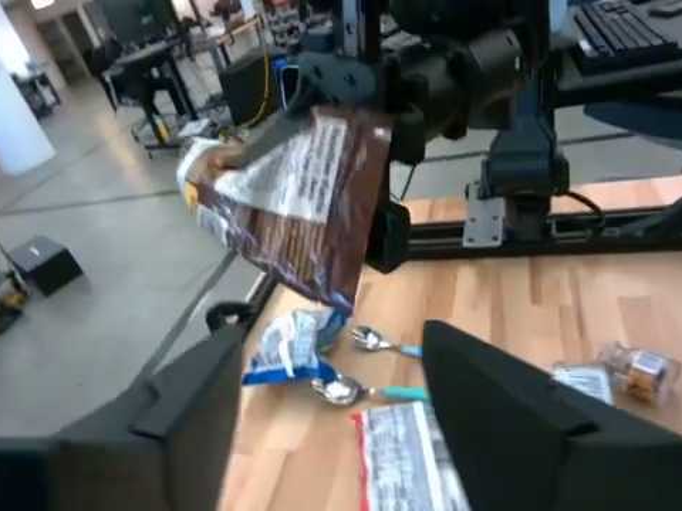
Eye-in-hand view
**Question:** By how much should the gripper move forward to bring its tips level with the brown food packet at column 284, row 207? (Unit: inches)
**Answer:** about 3.4 inches

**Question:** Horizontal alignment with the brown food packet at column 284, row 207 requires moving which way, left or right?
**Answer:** left

